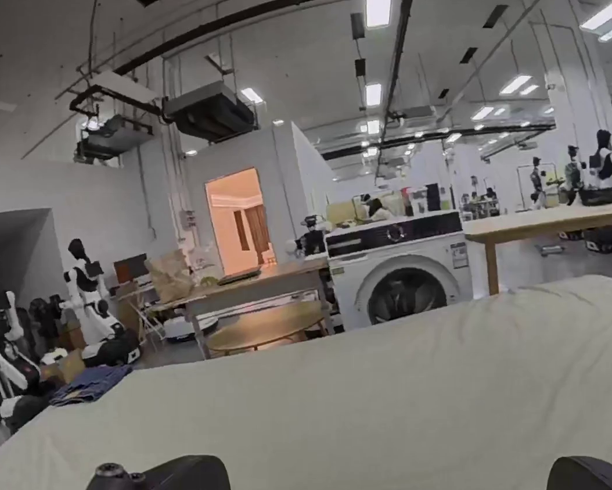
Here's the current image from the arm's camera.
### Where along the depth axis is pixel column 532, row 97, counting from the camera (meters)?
6.675

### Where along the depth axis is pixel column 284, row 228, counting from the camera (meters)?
6.497

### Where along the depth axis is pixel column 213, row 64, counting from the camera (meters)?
6.877

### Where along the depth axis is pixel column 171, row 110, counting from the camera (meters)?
5.103

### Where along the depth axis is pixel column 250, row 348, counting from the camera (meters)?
1.564

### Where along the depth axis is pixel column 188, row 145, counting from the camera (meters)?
6.882

